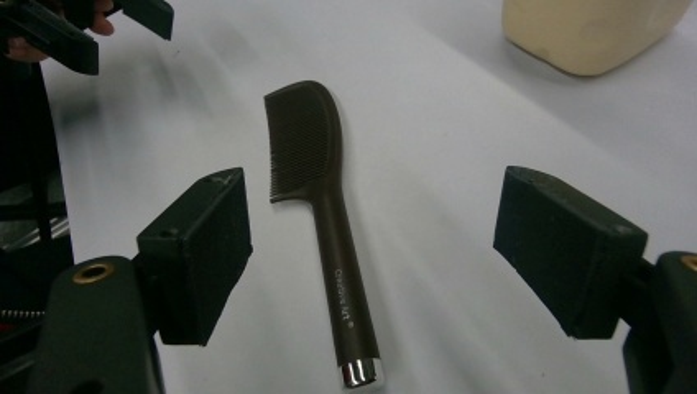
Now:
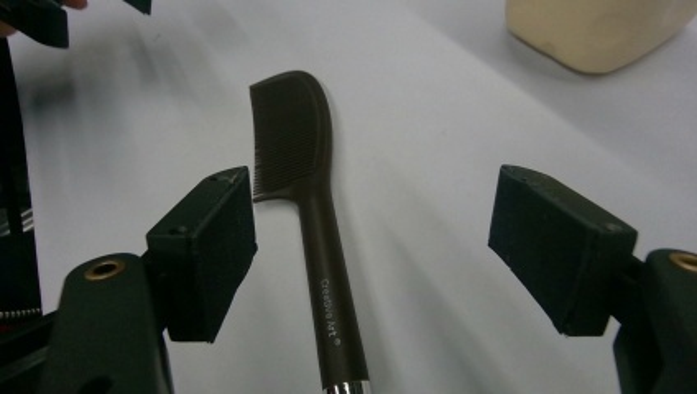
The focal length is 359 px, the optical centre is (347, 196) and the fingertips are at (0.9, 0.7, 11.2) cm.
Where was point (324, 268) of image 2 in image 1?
[337, 260]
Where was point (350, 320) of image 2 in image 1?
[362, 305]
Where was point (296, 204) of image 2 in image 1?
[310, 203]
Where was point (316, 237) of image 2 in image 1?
[329, 232]
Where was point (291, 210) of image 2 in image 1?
[306, 209]
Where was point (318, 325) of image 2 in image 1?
[332, 310]
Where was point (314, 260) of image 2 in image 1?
[328, 252]
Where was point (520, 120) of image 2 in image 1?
[518, 122]
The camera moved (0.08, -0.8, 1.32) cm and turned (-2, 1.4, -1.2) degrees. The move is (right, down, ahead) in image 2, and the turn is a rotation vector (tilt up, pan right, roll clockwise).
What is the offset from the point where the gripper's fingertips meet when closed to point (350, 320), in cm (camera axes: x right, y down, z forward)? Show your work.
In image 1: (362, 305)
Lens distortion: small
With the camera's turn undone = (362, 305) rotated by (2, -1.4, 1.2) degrees = (351, 292)
Shift in y = 292 - 320 = -28 px
Pixels from centre = 292 - 196 = 96 px
Depth = (focal length * move down - pixels from centre * move ahead) / shift = (359 * (-0.8) - 96 * 1.32) / (-28) = (-287.2 - 126.72) / (-28) = -413.92 / (-28) = 14.8 cm
Right of the camera = (x - centre x) * depth / focal length = (350 - 347) * 14.8 / 359 = 0.1 cm
Down from the camera = (y - centre y) * depth / focal length = (320 - 196) * 14.8 / 359 = 5.1 cm
From the fingertips = (right, down, depth) - fingertips = (0.1, 5.1, 14.8) - (0.9, 0.7, 11.2) = (-0.8, 4.4, 3.6) cm
Would closing now pinch that exact spot? no
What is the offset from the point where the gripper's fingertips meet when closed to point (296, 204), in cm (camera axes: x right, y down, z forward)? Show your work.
In image 1: (310, 203)
Lens distortion: small
With the camera's turn undone = (310, 203) rotated by (2, -1.4, 1.2) degrees = (301, 190)
Shift in y = 190 - 204 = -14 px
Pixels from centre = 190 - 196 = -6 px
Depth = (focal length * move down - pixels from centre * move ahead) / shift = (359 * (-0.8) - (-6) * 1.32) / (-14) = (-287.2 - (-7.92)) / (-14) = -279.28 / (-14) = 19.9 cm
Right of the camera = (x - centre x) * depth / focal length = (296 - 347) * 19.9 / 359 = -2.8 cm
Down from the camera = (y - centre y) * depth / focal length = (204 - 196) * 19.9 / 359 = 0.4 cm
From the fingertips = (right, down, depth) - fingertips = (-2.8, 0.4, 19.9) - (0.9, 0.7, 11.2) = (-3.7, -0.3, 8.7) cm
Would closing now pinch that exact spot? no
